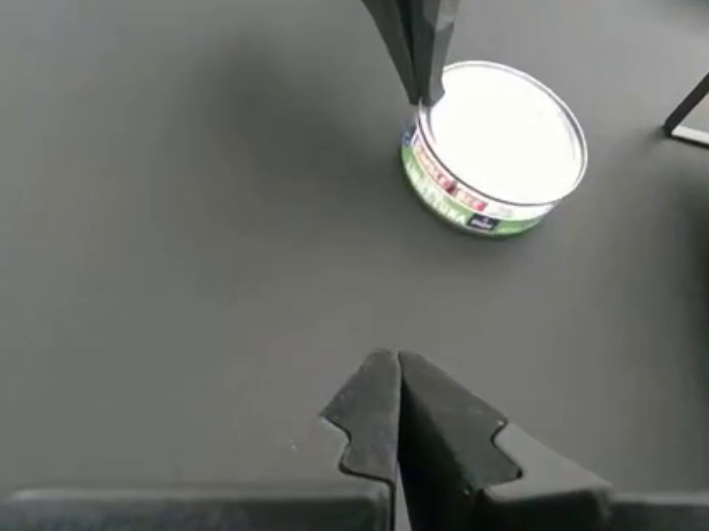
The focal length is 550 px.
With the spot at (110, 292) set to zero depth, the spot at (622, 265) sits at 3 inches.
Taking the spot at (319, 445) as the reference, the spot at (448, 123) is farther away by 7 inches.
In camera coordinates, the spot at (446, 491) has a depth of 3 inches.
Comparing the spot at (227, 295) and the spot at (429, 454), the smaller distance from the camera belongs to the spot at (429, 454).
